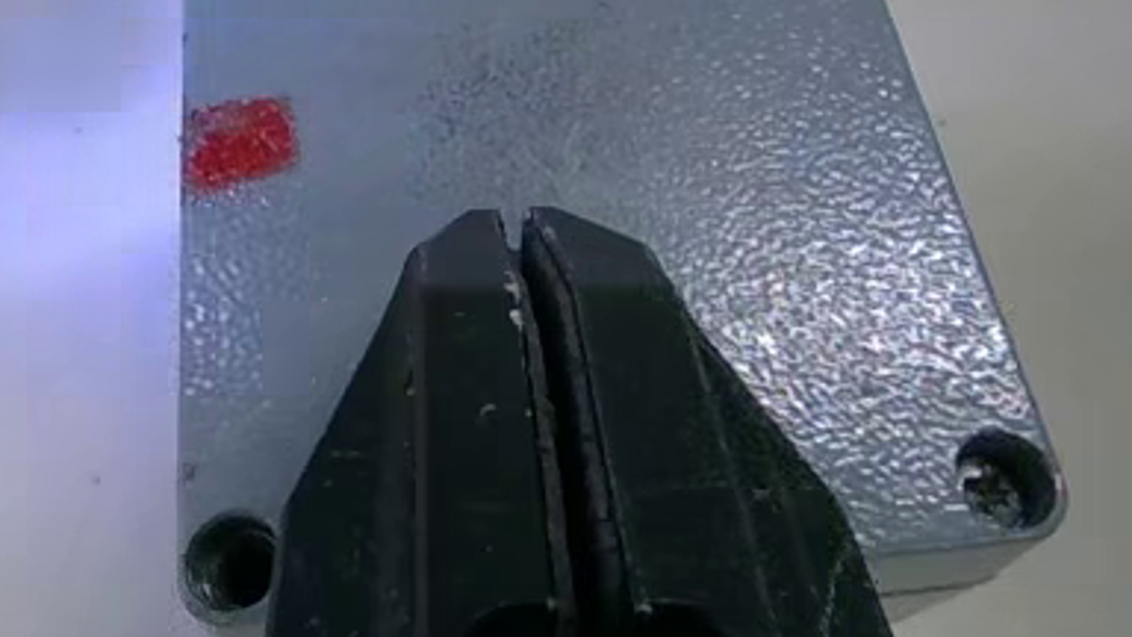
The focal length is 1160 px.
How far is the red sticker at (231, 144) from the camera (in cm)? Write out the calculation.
True size ≈ 1.1 cm
Edges: (184, 154), (296, 131)
Size in the image = √((296 - 184)² + (154 - 131)²) = 114 px
Distance from the camera = focal length · true size / size in the image = 1160 · 1.1 / 114 = 11.2 cm
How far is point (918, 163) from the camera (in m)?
0.106
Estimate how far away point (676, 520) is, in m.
0.060
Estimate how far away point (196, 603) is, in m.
0.086
